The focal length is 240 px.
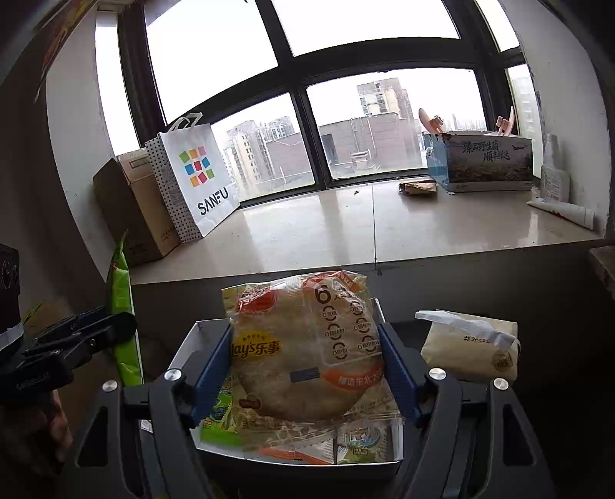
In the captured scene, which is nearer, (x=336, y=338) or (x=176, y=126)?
(x=336, y=338)

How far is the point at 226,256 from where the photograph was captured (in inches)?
21.35

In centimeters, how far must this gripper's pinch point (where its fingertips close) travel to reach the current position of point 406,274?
26.8

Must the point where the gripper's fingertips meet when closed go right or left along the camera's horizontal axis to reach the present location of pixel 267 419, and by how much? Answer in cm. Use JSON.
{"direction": "left", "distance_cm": 1.8}

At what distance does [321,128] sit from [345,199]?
13.18 inches

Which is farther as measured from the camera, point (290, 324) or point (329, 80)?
point (329, 80)

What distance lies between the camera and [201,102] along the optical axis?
2.531ft

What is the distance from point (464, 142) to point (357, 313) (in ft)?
1.956

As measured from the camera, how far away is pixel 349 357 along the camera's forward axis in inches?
3.92

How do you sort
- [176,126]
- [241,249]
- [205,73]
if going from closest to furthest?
1. [241,249]
2. [176,126]
3. [205,73]

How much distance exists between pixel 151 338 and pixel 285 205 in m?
0.721

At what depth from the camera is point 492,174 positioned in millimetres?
445

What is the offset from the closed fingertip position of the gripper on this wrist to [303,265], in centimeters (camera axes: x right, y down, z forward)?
(0.1, -3.7, 27.6)

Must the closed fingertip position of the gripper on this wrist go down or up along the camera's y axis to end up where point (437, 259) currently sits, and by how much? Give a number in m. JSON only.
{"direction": "up", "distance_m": 0.045}

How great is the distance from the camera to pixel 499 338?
0.167m

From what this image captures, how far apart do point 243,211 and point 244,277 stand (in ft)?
1.761

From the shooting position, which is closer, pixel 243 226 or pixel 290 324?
pixel 290 324

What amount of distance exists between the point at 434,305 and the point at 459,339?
13.2 centimetres

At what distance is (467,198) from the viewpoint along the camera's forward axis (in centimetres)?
46.4

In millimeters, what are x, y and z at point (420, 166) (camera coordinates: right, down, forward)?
(437, -367, 745)

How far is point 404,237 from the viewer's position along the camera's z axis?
15.49 inches

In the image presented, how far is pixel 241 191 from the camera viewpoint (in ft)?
3.245

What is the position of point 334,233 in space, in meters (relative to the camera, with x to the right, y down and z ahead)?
(0.066, -0.065, 0.480)

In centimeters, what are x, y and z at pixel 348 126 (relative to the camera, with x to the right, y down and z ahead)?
(16.4, -50.5, 73.9)

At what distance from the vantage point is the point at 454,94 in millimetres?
546

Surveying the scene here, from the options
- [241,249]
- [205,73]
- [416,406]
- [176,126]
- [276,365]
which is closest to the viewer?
[416,406]
